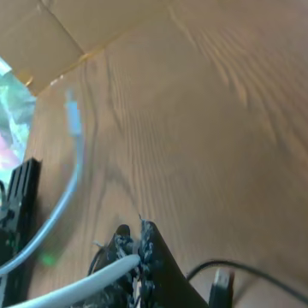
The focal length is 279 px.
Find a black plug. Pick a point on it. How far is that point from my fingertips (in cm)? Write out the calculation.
Where the fingertips would meet: pixel (128, 254), depth ≈ 9.5 cm
Black plug: pixel (222, 281), depth ≈ 25.0 cm
Forward = object depth − fingertip depth = 25.0 − 9.5 = 15.5 cm
Right of the fingertips ≈ 8.4 cm
Down from the fingertips ≈ 8.1 cm
Total distance = √(forward² + right² + down²) = √(15.5² + 8.4² + 8.1²) = 19.4 cm
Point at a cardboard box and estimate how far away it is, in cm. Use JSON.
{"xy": [72, 34], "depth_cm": 77.0}
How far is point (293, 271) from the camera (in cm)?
22.4
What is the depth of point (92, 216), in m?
0.393
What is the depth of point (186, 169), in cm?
34.7
